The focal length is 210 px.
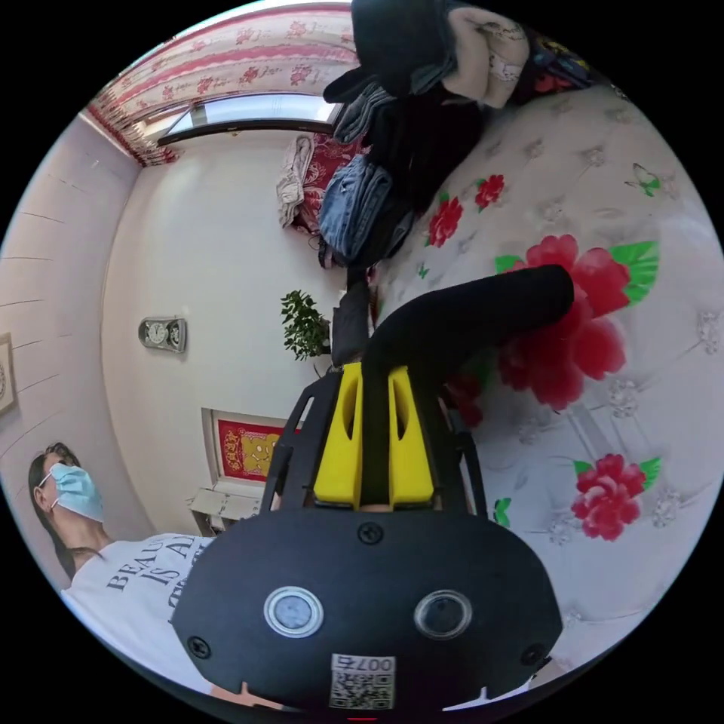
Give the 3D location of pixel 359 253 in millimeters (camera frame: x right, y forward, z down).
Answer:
(-12, 691, -409)

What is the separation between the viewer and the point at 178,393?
1.531 m

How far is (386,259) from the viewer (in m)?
0.848

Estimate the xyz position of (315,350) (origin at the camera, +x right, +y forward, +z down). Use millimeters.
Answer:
(-303, 1336, -119)

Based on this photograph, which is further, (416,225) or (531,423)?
(416,225)

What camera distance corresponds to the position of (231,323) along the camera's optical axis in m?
1.543

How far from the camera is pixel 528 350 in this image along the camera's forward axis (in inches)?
8.10

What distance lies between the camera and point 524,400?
20.7cm

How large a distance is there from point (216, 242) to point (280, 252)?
0.592m

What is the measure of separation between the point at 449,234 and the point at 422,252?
0.133 m

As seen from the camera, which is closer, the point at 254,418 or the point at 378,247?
the point at 378,247

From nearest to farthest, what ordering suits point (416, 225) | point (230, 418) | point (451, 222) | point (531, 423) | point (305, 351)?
point (531, 423)
point (451, 222)
point (416, 225)
point (305, 351)
point (230, 418)

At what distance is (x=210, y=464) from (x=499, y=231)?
2.702 meters

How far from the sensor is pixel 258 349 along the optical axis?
164.4cm

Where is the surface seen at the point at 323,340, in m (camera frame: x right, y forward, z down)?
(-0.223, 1.199, -0.163)

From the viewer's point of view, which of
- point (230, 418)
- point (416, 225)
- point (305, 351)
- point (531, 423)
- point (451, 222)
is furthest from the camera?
point (230, 418)

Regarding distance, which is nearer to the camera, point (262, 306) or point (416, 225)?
point (416, 225)

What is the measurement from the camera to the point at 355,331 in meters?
0.834

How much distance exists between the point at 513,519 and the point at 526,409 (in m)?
0.134

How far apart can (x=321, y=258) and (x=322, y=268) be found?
17.7 centimetres

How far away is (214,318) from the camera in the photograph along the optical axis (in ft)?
4.903

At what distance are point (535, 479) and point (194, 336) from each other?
84.19 inches

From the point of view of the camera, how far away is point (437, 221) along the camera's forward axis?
46.2cm
